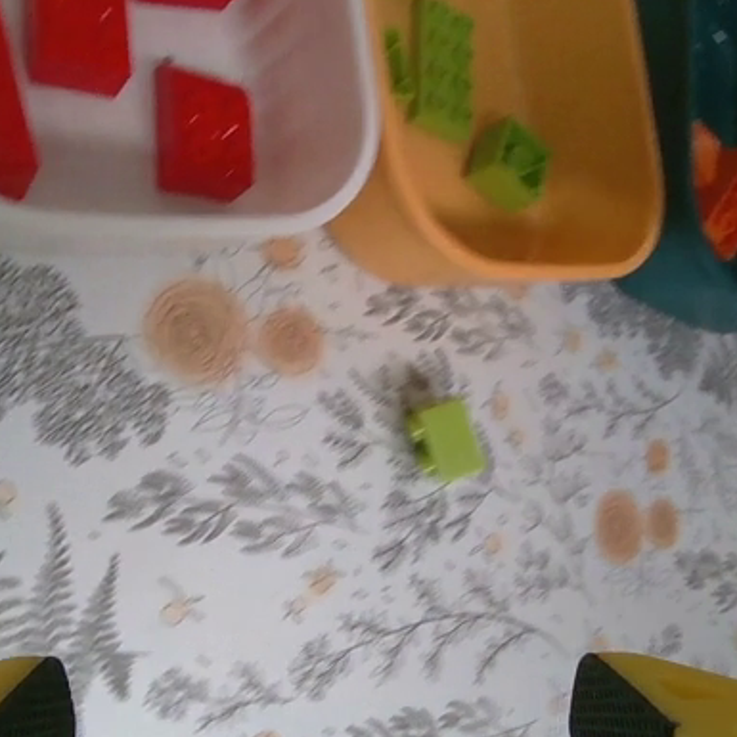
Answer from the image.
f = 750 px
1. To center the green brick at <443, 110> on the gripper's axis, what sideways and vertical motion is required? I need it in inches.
Move the gripper 2.4in to the right and 1.9in up.
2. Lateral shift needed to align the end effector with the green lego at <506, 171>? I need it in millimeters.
Just about 90mm to the right.
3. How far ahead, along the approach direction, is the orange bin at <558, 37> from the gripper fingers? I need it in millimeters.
355mm more.
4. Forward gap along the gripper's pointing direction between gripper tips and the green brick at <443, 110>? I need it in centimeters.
The green brick at <443, 110>: 30.6cm.
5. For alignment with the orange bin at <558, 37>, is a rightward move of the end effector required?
Yes.
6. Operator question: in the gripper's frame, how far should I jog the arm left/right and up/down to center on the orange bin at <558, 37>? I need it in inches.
The sideways and vertical offset from the gripper's axis to the orange bin at <558, 37> is 4.9in to the right and 3.2in up.
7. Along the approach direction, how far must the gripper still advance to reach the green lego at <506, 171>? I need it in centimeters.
Looks like 29.5cm.
